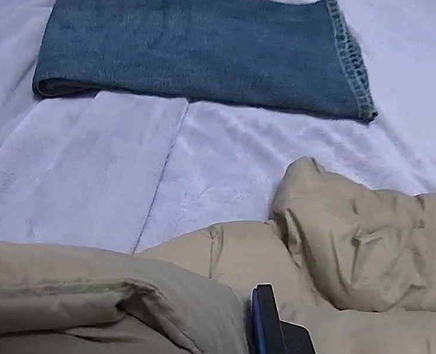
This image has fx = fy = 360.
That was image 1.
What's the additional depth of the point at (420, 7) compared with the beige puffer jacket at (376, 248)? 559mm
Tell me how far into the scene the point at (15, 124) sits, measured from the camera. 346mm
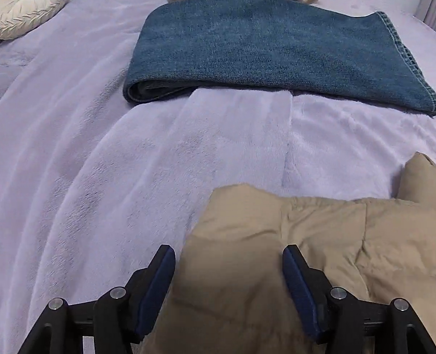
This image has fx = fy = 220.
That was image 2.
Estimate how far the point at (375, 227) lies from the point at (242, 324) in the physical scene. 100mm
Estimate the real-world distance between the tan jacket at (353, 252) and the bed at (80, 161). 227mm
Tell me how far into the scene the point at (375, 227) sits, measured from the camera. 115mm
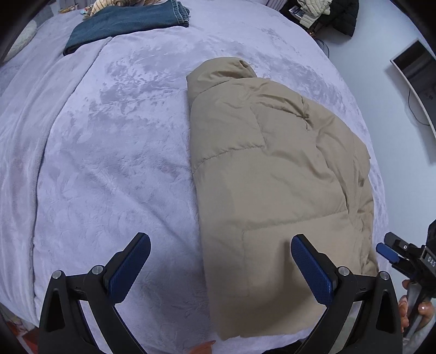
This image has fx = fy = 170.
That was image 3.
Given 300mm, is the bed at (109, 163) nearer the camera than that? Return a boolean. True
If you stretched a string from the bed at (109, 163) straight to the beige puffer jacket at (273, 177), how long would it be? 224mm
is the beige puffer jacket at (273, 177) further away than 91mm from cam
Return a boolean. True
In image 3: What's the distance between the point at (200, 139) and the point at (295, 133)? 104mm
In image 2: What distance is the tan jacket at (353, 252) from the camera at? 109mm
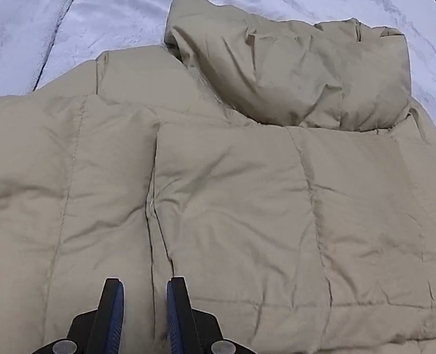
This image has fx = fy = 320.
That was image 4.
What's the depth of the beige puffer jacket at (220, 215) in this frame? 187mm
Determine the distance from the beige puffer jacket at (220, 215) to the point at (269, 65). 127mm
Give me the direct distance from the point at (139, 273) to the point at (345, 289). 129mm
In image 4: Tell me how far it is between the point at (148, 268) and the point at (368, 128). 224mm
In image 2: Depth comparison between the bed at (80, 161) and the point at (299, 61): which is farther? The point at (299, 61)
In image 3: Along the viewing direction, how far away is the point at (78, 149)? 201mm
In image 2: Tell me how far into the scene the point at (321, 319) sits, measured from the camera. 60mm
